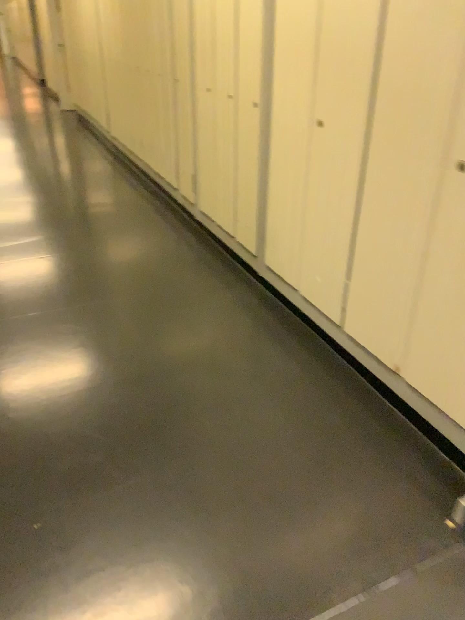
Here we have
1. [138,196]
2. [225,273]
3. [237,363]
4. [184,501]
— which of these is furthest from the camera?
[138,196]

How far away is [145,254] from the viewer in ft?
10.9

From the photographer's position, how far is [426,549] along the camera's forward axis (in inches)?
58.9

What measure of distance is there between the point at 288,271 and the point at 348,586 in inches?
56.5

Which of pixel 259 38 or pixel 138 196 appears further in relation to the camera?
pixel 138 196

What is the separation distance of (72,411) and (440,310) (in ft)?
4.53

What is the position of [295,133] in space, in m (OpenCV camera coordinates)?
(0.27, -0.73, 2.19)

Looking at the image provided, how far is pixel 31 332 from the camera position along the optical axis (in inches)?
98.0

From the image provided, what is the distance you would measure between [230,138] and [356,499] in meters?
1.97

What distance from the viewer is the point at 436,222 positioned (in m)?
1.56

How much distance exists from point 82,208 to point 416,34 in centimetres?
311

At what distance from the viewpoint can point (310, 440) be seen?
1.87 m

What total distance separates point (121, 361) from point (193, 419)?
1.70ft

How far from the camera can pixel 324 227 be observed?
2.13m

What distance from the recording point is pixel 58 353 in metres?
2.33

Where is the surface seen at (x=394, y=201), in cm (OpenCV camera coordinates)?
(54, -34, 171)

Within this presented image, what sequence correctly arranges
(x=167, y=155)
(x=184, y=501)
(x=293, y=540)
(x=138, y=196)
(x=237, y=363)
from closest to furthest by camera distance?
(x=293, y=540), (x=184, y=501), (x=237, y=363), (x=167, y=155), (x=138, y=196)

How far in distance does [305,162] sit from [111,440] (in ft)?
4.45

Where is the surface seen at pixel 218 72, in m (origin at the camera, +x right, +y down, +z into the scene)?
(-0.07, -1.25, 2.79)

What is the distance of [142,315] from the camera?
8.70 feet

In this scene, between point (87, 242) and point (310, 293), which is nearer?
point (310, 293)

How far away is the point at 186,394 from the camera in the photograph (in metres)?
2.09

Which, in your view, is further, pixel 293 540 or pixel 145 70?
pixel 145 70
